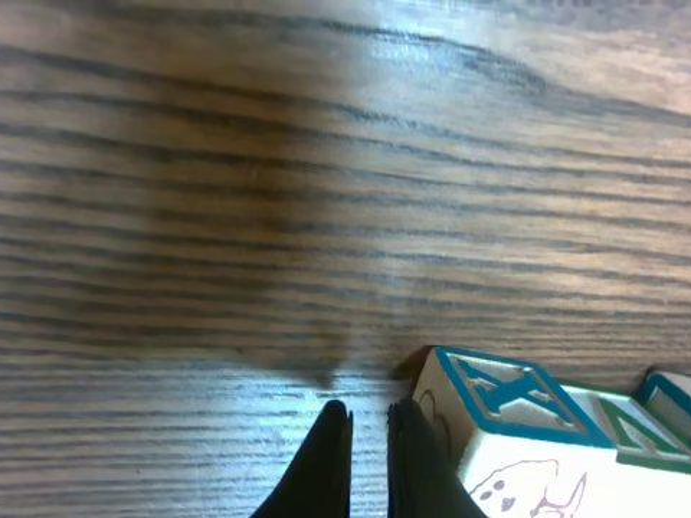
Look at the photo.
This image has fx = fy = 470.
### Guess how far the point at [22, 278] is from the lens. Use a full sentence.
The distance between the lens and the point at [22, 278] is 90 mm.

### How far away from the viewer does the point at [151, 354] sit? Use a full sentence.
The distance from the camera to the point at [151, 354] is 98 mm.

### How far into the scene is the point at [546, 264], counting from the camera? Use a full sentence.
The distance from the camera to the point at [546, 264] is 102 mm.

### what depth is the point at [563, 264] at
Use a full sentence.
The photo places the point at [563, 264] at a depth of 102 mm.

### How far is the point at [546, 264] located from the point at [151, 354]? Use a full sentence.
distance from the point at [546, 264] to the point at [151, 354] is roughly 87 mm

### what is distance of the point at [303, 61] to the camera
Use a full sentence.
The range from the camera to the point at [303, 61] is 83 mm.

### Tell me if the point at [513, 376] is beyond 76 mm from the camera. Answer yes or no.
yes

